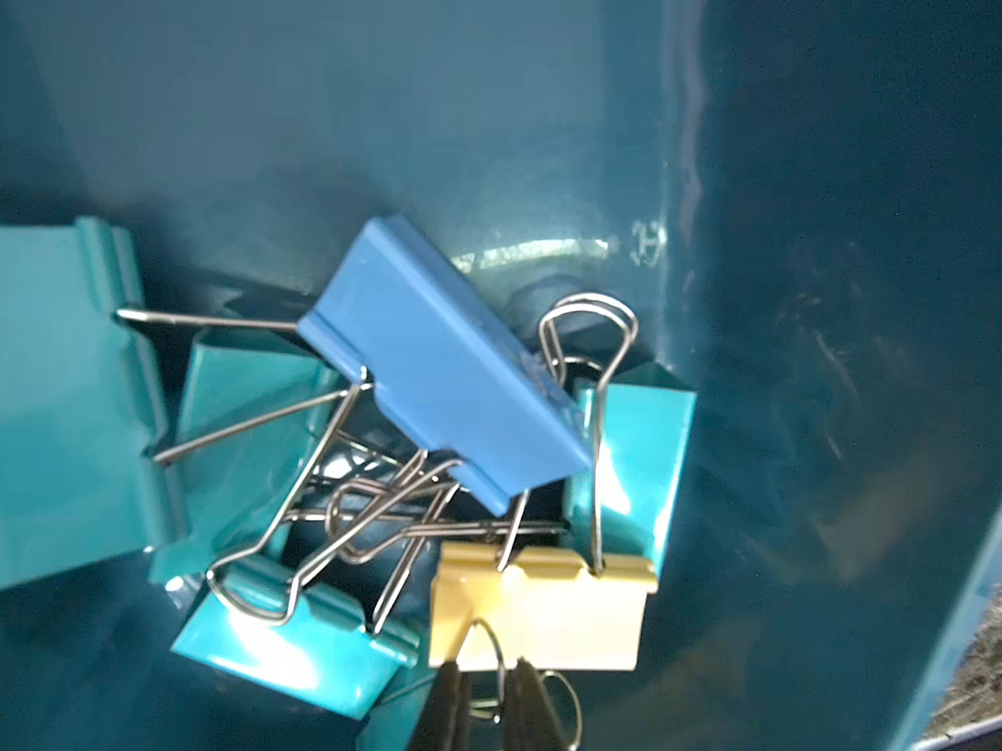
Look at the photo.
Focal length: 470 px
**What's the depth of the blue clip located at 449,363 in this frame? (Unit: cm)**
Somewhere near 7.7 centimetres.

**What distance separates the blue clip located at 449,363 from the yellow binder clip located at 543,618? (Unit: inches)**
Roughly 2.5 inches in a straight line.

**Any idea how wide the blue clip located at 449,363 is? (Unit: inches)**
My estimate is 1.0 inches.

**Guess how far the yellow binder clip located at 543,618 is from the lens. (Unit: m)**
0.108 metres or so.

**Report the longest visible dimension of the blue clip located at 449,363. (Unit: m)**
0.050 metres end to end.

